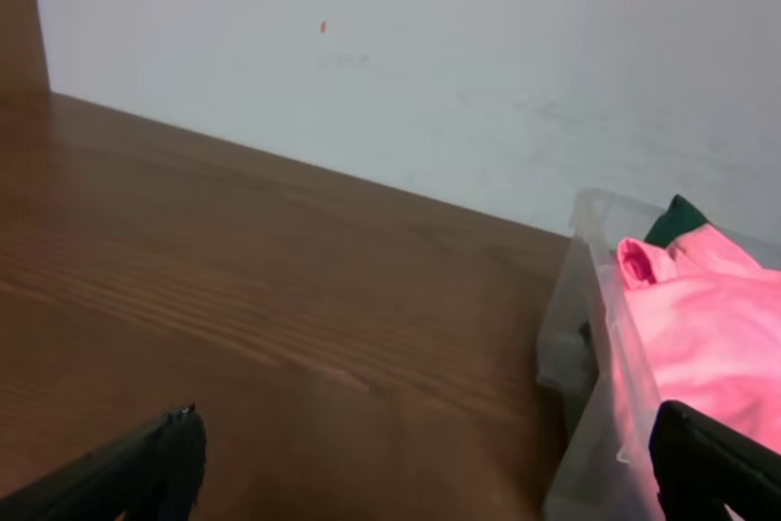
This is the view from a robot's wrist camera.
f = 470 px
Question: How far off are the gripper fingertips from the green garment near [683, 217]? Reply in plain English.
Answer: Roughly 313 mm.

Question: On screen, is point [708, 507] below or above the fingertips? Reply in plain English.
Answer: In the picture, point [708, 507] is below the fingertips.

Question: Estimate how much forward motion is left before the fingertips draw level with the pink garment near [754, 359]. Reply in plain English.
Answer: It's 99 mm.

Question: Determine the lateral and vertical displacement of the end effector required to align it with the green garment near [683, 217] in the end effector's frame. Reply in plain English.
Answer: Move 192 mm to the right and 47 mm down.

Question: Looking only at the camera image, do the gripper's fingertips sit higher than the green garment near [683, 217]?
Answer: No.

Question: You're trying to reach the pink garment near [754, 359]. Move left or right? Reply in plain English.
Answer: I'm going with right.

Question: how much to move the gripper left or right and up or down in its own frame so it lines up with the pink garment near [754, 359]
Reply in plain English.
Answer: Aligning the claw with the pink garment near [754, 359] in the gripper frame takes 153 mm to the right and 60 mm down.

